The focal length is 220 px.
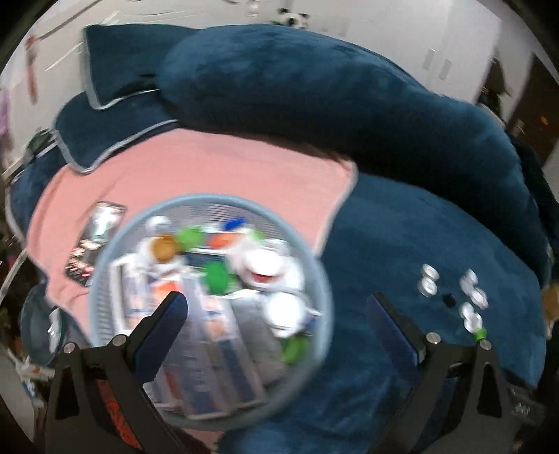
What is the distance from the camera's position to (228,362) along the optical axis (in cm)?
15.6

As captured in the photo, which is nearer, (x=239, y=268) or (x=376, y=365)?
(x=239, y=268)

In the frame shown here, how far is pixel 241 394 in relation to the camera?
142mm

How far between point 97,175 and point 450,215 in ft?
3.044

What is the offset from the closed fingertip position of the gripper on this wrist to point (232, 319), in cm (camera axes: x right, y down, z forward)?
(-4.0, 4.2, 4.6)

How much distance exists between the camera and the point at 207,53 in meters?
0.421

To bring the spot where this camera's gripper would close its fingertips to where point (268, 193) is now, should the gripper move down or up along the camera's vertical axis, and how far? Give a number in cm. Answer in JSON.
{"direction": "up", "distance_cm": 10.7}

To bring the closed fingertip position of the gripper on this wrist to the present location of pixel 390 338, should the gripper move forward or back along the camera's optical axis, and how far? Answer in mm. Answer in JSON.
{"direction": "back", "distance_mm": 56}

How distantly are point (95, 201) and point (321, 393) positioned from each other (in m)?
0.513

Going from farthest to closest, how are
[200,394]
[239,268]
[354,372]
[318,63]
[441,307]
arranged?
[318,63] > [441,307] > [354,372] > [239,268] > [200,394]

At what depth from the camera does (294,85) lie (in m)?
0.404

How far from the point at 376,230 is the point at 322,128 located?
26.4cm

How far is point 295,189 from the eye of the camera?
419mm

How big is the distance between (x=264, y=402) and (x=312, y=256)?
160 mm

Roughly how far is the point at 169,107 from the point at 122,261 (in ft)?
1.610

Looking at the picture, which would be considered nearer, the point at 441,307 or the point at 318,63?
the point at 441,307

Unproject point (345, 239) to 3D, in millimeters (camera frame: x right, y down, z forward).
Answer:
(117, 12, 361)

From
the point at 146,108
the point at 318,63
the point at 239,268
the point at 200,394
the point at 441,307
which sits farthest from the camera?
the point at 146,108

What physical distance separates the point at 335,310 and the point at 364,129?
392 mm

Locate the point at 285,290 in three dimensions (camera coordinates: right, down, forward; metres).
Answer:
(0.007, 0.058, 0.210)

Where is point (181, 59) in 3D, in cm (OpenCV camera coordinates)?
(-28.1, -50.0, 42.5)

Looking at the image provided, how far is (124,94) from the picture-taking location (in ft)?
1.314

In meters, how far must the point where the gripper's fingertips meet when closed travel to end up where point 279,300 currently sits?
0.078

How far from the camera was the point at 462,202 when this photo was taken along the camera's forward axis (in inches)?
19.18

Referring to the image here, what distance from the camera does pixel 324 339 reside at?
18.7 cm

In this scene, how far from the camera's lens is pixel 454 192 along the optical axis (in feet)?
1.554

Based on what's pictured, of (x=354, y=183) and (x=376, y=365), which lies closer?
(x=376, y=365)
